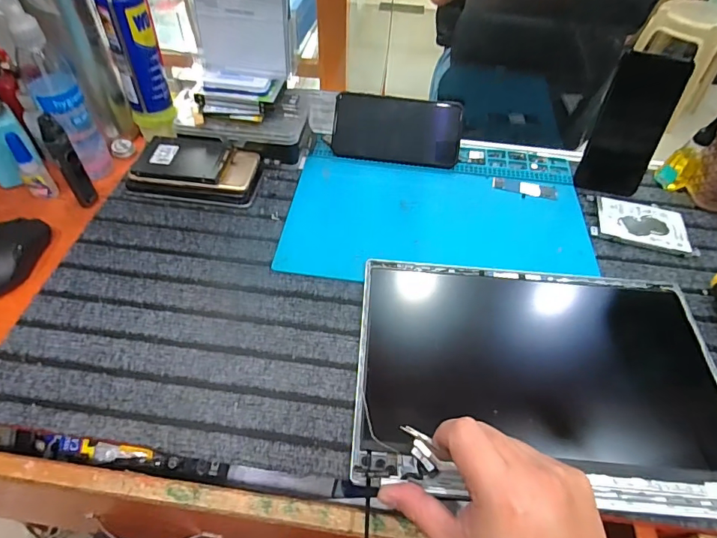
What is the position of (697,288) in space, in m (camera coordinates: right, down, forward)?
(0.354, 0.021, 0.475)

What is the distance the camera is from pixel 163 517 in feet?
1.418

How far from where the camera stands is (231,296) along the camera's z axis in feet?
1.475

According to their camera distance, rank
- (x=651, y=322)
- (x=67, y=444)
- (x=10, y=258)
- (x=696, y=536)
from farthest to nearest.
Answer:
(x=651, y=322)
(x=67, y=444)
(x=10, y=258)
(x=696, y=536)

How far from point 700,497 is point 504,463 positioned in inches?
7.41

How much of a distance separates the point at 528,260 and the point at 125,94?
526 millimetres

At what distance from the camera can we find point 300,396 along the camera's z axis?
0.387m

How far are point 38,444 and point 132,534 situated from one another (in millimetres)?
152

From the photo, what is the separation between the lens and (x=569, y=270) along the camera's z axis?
48.3 cm

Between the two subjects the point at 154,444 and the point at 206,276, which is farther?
the point at 206,276

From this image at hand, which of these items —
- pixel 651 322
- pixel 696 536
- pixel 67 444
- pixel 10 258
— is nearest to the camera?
pixel 696 536

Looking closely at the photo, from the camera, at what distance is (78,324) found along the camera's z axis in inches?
16.57

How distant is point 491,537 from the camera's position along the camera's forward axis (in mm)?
262

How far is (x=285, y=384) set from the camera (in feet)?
1.289

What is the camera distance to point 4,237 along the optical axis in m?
0.443

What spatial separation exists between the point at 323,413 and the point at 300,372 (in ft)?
0.142

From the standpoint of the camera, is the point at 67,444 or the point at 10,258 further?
the point at 67,444

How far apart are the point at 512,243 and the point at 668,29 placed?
1.904 metres

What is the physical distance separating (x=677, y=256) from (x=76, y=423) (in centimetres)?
61.1

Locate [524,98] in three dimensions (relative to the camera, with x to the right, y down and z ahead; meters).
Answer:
(0.255, -0.261, 0.693)

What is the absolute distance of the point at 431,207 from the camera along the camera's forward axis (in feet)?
1.776

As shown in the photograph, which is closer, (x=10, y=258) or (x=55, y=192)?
(x=10, y=258)

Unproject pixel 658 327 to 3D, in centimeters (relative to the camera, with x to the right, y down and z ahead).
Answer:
(39.1, 7.6, 59.1)
